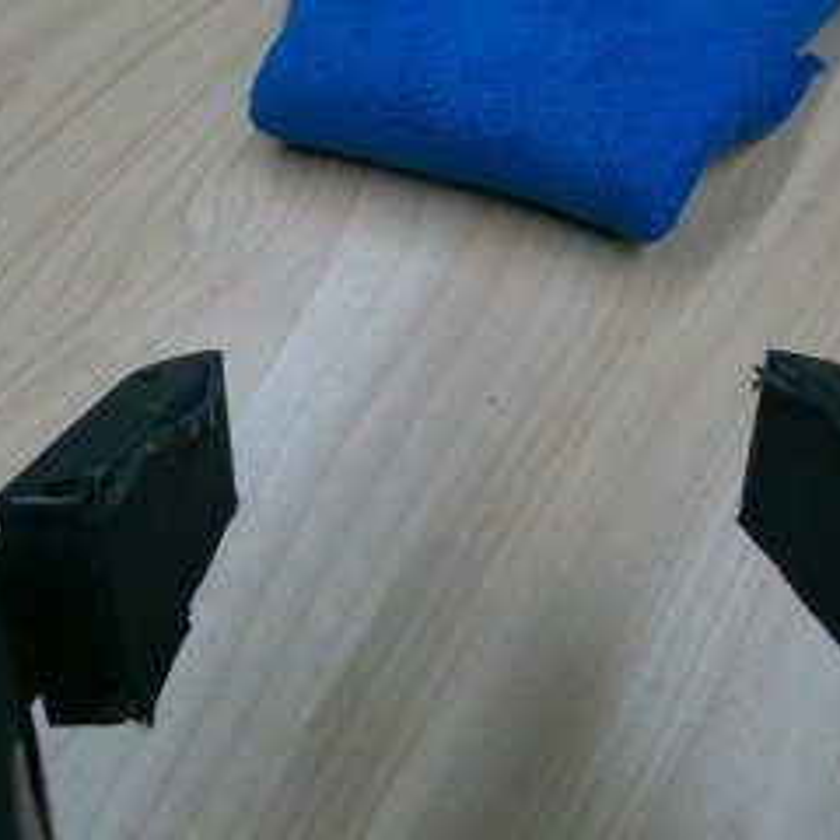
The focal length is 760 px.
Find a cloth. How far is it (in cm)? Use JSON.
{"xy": [540, 96], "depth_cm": 16.2}
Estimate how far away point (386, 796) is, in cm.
11.8
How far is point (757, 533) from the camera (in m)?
0.100
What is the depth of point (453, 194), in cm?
18.3
